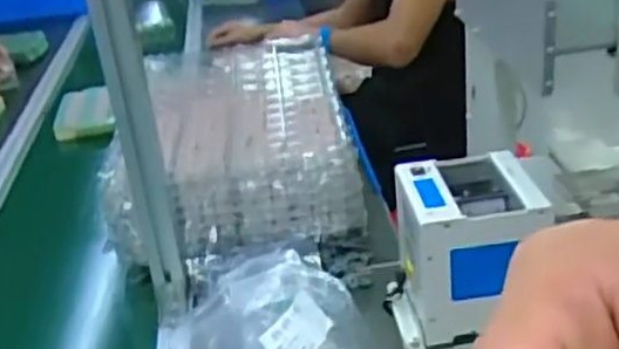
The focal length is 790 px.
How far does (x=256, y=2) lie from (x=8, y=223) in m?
1.00

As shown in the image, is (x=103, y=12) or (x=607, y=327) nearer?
(x=607, y=327)

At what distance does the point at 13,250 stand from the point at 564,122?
50.66 inches

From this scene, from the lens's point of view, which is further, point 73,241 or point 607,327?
point 73,241

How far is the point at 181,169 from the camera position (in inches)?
43.00

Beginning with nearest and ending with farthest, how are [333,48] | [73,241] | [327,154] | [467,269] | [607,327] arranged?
1. [607,327]
2. [467,269]
3. [327,154]
4. [333,48]
5. [73,241]

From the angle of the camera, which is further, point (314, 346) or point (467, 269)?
point (314, 346)

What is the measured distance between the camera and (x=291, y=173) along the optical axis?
1.08 m

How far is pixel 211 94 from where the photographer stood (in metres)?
1.36

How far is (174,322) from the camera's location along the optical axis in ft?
3.26

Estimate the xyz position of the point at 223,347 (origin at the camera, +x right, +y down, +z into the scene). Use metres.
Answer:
(-0.097, 0.195, 0.893)

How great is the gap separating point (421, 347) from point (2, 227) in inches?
50.80

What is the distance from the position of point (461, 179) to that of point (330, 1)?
71.13 inches

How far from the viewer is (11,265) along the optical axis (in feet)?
6.03

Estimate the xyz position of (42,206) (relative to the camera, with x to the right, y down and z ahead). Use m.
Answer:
(-0.581, 0.070, 1.741)

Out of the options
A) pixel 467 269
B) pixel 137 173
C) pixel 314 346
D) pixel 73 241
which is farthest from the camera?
pixel 73 241

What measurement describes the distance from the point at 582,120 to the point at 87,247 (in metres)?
1.16

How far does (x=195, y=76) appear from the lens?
1.40 metres

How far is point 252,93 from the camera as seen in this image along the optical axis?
4.424 feet

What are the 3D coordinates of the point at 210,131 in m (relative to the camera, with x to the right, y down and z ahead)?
(-0.163, -0.070, 1.308)

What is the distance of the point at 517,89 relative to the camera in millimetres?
976

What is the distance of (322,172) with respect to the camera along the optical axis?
3.486 ft

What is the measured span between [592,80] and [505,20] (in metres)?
0.16
